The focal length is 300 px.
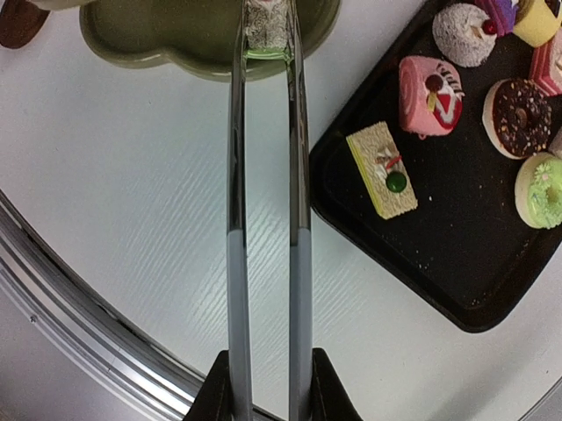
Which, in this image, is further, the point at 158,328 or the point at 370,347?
the point at 158,328

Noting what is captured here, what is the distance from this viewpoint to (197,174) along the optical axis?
0.24 m

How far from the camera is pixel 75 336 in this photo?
285 millimetres

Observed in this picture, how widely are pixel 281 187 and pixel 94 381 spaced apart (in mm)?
338

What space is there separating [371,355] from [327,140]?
20.5 cm

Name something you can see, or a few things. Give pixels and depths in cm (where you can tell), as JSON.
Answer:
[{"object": "pink roll", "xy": [428, 84], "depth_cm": 16.5}, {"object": "white cake", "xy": [464, 33], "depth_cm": 17.1}, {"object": "green doughnut", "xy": [539, 189]}, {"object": "black tray", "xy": [395, 254], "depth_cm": 23.4}, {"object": "yellow cake", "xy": [382, 168], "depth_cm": 19.2}, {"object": "small green-and-white cake", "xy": [266, 30]}]

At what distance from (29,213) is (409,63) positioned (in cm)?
41.0

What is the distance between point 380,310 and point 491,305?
115 millimetres

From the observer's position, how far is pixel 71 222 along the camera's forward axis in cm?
26.9

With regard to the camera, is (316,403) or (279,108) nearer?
(316,403)

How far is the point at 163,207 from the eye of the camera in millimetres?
254

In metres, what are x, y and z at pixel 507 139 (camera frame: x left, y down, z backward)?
(-0.184, -0.057, -0.185)

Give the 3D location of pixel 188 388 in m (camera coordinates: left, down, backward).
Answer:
(0.095, 0.196, -0.284)

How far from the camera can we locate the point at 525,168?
19.6 cm

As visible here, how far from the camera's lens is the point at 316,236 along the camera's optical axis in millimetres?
244

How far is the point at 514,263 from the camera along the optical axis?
8.97 inches

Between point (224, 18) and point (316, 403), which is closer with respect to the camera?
point (316, 403)

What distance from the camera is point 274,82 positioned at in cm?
22.5
